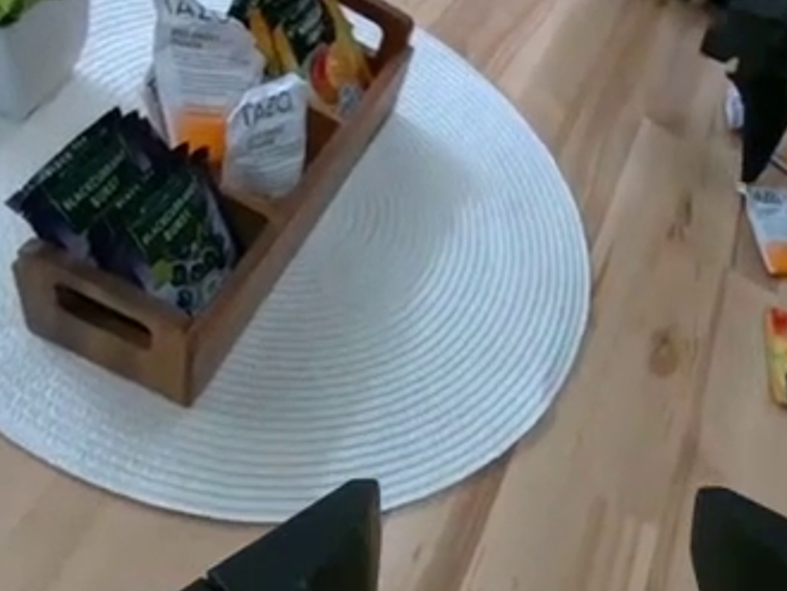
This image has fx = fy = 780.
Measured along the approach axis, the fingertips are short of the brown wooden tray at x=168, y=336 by 0.204 m.
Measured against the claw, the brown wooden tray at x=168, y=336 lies left.
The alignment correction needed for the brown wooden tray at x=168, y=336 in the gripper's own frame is 0.138 m left and 0.031 m down.
